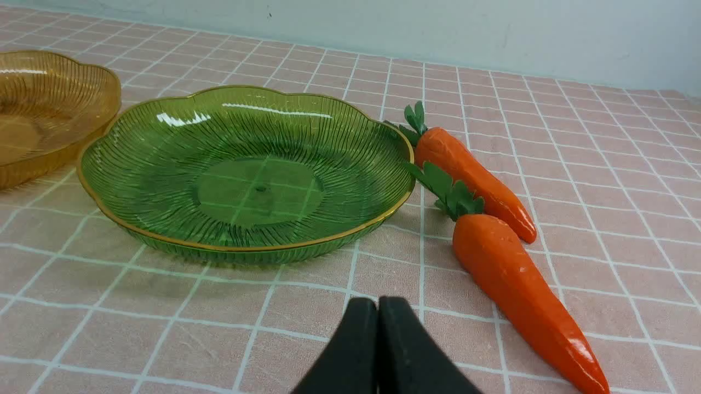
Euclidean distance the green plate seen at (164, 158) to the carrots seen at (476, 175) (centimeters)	26
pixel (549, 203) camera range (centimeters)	44
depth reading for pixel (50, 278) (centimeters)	31
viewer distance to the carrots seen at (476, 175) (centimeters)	40
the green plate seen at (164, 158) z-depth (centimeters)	41
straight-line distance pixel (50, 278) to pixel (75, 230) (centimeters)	5
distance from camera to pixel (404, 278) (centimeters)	34
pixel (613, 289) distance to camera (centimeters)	36
